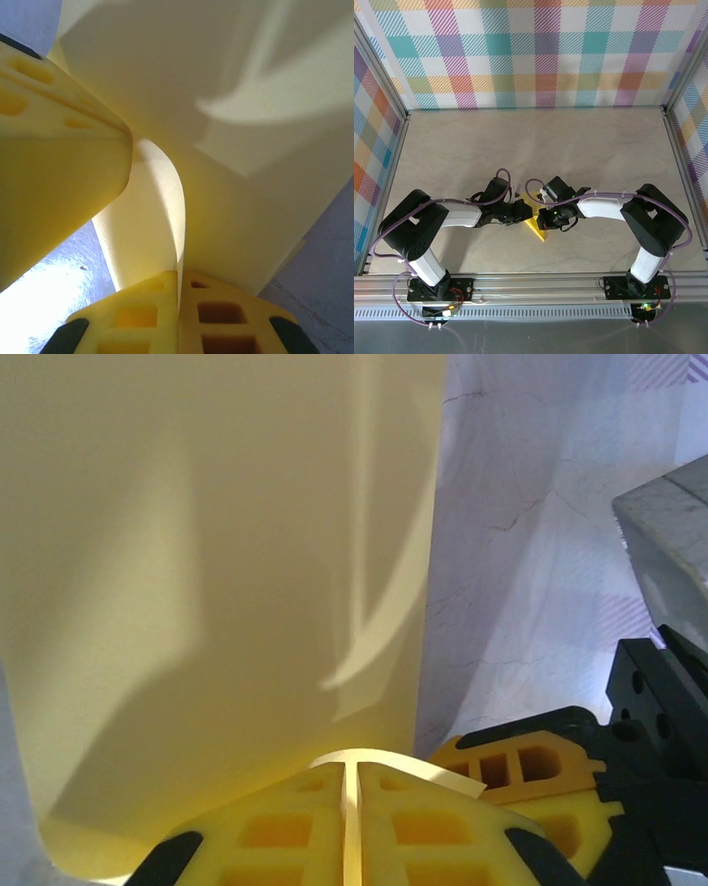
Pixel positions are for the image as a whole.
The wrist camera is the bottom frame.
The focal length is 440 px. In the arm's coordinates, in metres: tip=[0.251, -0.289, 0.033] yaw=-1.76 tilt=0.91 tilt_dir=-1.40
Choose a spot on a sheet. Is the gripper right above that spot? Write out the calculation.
Sheet: pixel (221, 576)
Where the gripper would land: (302, 764)
Gap right in the picture: about -0.020 m
Gap up in the picture: about 0.045 m
Picture right, in the arm's axes = (cos(yaw), sin(yaw)) = (cos(-1.76), sin(-1.76)) = (-0.188, -0.982)
Picture up, in the arm's axes = (-sin(yaw), cos(yaw)) = (0.982, -0.188)
Move = gap right * picture right + gap up * picture up = -0.020 * (-0.188, -0.982) + 0.045 * (0.982, -0.188) = (0.048, 0.011) m
Goal = tip + move = (0.251, -0.289) + (0.048, 0.011) = (0.299, -0.278) m
Length of the move = sqrt(0.048^2 + 0.011^2) = 0.049 m
Lined up (within 0.02 m)? 0.049 >= 0.02, so no
